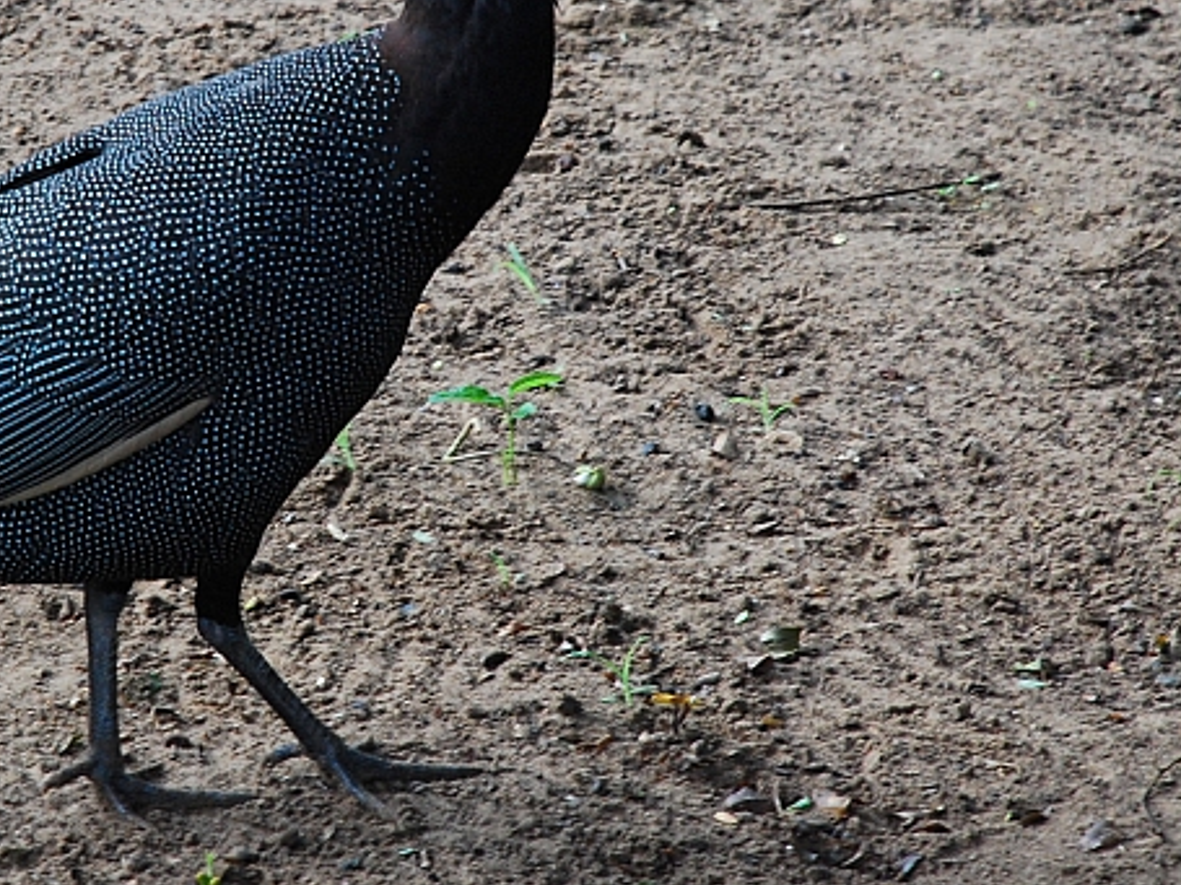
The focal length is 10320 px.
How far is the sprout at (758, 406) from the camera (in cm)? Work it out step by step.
Opposite edges: (730, 396), (773, 429)
Actual size ≈ 2.6 cm
Size in the image = √((773 − 730)² + (429 − 396)²) = 54 px
Distance from the camera = focal length × actual size ÷ size in the image = 10320 × 2.6 ÷ 54 = 496.9 cm
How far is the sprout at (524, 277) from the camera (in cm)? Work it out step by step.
Opposite edges: (506, 243), (546, 306)
Actual size ≈ 3.7 cm
Size in the image = √((546 − 506)² + (306 − 243)²) = 75 px
Distance from the camera = focal length × actual size ÷ size in the image = 10320 × 3.7 ÷ 75 = 509.1 cm
